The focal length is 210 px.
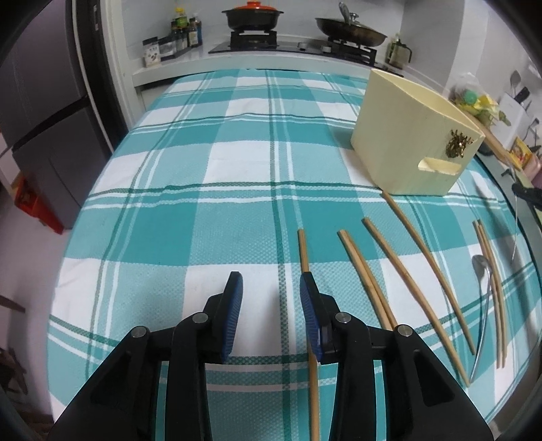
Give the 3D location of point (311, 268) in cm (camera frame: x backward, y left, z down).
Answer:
(-17.2, -3.5, 3.7)

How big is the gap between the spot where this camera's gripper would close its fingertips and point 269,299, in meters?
0.035

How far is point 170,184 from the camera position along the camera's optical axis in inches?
8.74

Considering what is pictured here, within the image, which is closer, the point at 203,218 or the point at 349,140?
the point at 203,218

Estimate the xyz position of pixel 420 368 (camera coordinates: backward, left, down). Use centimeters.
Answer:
(-4.4, -5.1, 4.8)

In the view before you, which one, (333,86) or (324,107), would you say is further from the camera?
(333,86)

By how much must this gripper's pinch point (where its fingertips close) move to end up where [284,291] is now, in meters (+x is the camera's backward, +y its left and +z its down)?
(-0.030, -0.013, 0.018)

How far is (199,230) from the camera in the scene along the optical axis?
189 mm

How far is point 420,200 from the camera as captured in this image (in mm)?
228

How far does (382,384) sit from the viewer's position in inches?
4.38

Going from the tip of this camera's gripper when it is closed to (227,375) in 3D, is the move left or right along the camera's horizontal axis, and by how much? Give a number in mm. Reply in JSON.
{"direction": "left", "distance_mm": 30}

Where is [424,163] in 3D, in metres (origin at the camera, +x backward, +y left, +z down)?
(-0.190, -0.185, -0.073)

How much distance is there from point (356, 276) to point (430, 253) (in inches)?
3.99

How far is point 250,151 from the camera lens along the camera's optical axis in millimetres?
259

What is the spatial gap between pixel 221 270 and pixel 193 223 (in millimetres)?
58

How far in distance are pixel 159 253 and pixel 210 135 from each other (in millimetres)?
192

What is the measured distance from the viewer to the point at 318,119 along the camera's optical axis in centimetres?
32.3

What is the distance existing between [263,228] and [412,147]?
0.589 feet

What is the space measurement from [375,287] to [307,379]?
96 millimetres

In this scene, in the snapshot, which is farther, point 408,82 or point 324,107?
point 324,107

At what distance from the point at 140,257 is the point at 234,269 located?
92mm

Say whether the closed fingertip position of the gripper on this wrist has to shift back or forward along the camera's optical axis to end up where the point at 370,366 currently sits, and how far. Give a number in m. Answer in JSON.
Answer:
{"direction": "back", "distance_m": 0.083}

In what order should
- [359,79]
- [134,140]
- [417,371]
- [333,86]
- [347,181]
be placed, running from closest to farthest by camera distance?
[417,371] < [347,181] < [134,140] < [333,86] < [359,79]

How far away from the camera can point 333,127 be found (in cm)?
31.2

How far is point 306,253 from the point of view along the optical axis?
0.179m

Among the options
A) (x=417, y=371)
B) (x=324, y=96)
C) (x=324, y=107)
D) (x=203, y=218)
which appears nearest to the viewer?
(x=417, y=371)

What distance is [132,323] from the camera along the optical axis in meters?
0.133
